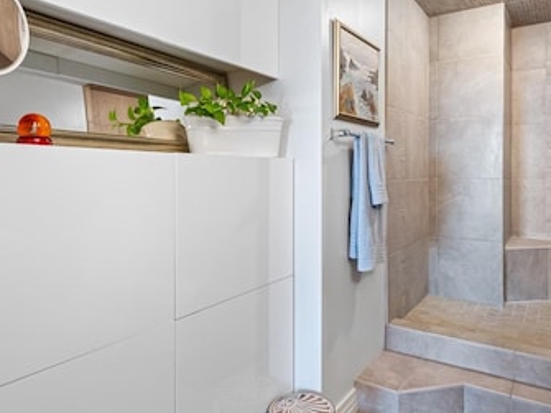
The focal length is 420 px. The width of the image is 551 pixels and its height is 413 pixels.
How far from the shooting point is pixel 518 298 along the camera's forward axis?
304 cm

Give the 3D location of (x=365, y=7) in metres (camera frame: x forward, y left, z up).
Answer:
(2.08, -0.46, 1.02)

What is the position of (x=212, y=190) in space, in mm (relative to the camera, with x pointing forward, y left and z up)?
(1453, 211, 62)

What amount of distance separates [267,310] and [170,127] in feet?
2.67

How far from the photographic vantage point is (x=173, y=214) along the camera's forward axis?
1326 mm

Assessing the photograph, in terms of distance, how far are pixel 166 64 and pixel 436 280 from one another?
2.52 m

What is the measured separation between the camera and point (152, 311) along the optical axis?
4.21 feet

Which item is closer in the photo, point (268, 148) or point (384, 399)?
point (268, 148)

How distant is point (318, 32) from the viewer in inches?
68.0

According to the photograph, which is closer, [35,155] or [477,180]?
[35,155]

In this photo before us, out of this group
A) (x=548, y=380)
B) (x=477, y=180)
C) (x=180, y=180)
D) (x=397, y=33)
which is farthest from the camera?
(x=477, y=180)

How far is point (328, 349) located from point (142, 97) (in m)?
1.29

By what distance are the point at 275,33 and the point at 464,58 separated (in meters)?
1.84

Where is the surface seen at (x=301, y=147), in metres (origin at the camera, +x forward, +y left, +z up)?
(1.81, -0.11, 0.26)

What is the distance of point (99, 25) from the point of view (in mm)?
1256

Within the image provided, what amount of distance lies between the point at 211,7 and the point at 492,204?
2379 millimetres

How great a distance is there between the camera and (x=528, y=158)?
332 centimetres

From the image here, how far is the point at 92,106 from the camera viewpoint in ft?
4.57

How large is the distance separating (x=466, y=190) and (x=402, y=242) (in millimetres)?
793

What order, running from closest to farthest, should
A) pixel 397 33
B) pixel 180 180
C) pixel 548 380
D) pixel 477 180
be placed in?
pixel 180 180
pixel 548 380
pixel 397 33
pixel 477 180

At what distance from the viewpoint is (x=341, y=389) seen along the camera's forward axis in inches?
79.8

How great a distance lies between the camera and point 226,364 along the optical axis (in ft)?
5.10

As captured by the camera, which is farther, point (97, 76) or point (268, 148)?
point (268, 148)
